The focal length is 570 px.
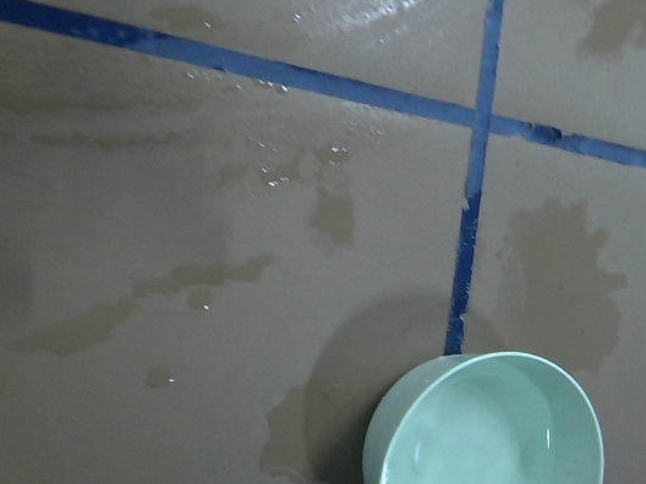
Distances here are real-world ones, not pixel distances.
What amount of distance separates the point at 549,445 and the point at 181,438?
184 millimetres

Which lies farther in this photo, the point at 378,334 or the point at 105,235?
the point at 378,334

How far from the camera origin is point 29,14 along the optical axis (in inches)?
8.93

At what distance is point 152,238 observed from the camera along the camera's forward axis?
9.63 inches

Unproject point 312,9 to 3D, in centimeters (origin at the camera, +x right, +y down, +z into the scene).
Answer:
(-0.5, -10.7, 26.4)

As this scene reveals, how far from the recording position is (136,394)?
24.4cm

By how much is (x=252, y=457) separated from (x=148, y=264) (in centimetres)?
10.1

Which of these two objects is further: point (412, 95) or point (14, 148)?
point (412, 95)

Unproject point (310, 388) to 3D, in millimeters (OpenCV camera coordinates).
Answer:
(-6, 69, 269)

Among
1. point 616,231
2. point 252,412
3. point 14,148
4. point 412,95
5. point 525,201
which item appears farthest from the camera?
point 616,231

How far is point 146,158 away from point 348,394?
0.14 m

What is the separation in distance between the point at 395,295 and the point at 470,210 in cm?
6.0

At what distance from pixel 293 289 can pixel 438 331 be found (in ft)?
0.27

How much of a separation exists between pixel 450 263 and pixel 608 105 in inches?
5.26

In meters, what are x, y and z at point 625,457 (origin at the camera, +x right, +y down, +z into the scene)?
(0.180, 0.129, 0.333)

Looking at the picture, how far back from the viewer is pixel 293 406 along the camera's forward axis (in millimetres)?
267

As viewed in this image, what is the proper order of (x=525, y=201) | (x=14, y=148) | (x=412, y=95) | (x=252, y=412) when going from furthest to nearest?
(x=525, y=201) → (x=412, y=95) → (x=252, y=412) → (x=14, y=148)

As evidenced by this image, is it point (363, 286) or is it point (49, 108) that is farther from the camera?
point (363, 286)

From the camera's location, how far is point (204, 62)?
0.818 ft

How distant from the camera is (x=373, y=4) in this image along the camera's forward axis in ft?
0.90

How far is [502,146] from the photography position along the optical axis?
0.30m

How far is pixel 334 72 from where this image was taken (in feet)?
0.88

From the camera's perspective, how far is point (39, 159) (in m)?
0.23
